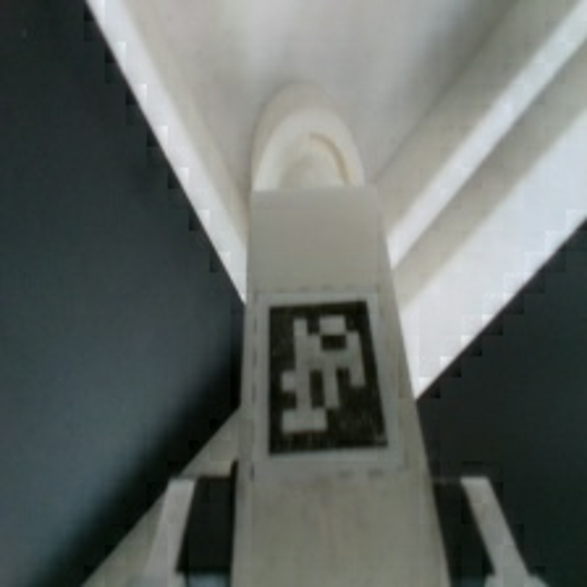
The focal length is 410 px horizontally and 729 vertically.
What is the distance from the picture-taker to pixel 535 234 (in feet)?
0.432

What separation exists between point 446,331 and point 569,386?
0.306 feet

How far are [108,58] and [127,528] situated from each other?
108mm

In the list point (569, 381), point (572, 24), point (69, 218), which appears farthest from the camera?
point (569, 381)

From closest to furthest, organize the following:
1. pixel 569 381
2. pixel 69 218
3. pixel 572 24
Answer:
pixel 572 24 → pixel 69 218 → pixel 569 381

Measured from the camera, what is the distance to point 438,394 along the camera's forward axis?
18.0cm

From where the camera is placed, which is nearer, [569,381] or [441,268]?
[441,268]

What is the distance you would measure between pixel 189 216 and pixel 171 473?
64 millimetres

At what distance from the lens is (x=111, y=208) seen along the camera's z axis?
14.2cm

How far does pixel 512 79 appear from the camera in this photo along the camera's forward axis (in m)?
0.123

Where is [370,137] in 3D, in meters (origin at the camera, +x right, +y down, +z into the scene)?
(0.026, -0.030, 0.146)

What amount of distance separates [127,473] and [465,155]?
14.3cm

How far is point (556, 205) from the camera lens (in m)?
0.130

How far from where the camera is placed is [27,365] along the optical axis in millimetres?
152

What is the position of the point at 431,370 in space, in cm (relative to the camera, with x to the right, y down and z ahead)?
(4.5, 1.5, 13.8)

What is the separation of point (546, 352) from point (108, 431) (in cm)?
18.5

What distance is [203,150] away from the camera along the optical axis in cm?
12.5

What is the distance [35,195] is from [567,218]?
0.173 meters

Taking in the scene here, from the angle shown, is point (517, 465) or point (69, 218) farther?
point (517, 465)

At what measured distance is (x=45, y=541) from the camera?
0.172m

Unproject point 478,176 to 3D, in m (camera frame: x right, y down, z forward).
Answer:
(0.057, -0.020, 0.132)

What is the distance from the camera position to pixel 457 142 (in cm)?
12.9
